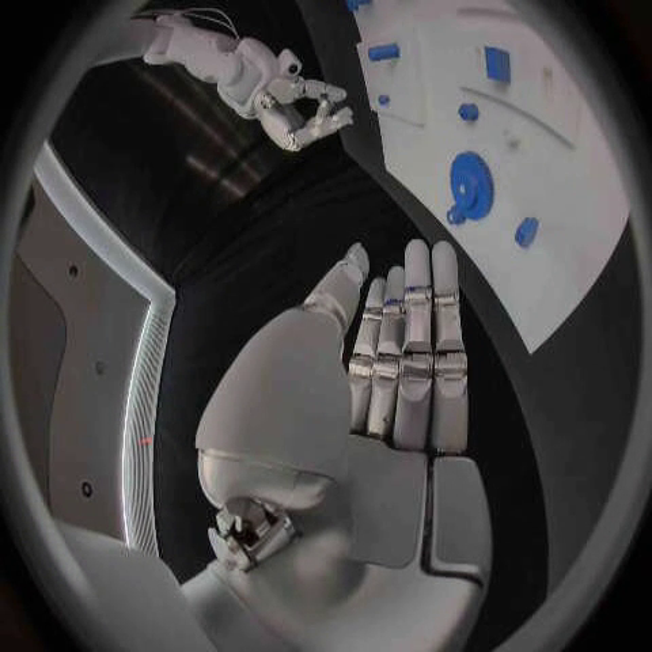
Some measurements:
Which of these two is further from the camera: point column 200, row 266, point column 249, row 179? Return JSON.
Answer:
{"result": "point column 200, row 266"}
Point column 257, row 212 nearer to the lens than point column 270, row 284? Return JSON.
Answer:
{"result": false}
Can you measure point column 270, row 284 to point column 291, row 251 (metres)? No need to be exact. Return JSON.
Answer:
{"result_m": 0.20}
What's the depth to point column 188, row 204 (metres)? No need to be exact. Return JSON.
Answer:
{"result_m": 1.05}
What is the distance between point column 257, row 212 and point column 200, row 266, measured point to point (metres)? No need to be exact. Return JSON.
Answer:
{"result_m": 0.73}
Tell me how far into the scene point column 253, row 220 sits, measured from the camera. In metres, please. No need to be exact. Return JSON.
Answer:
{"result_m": 1.34}
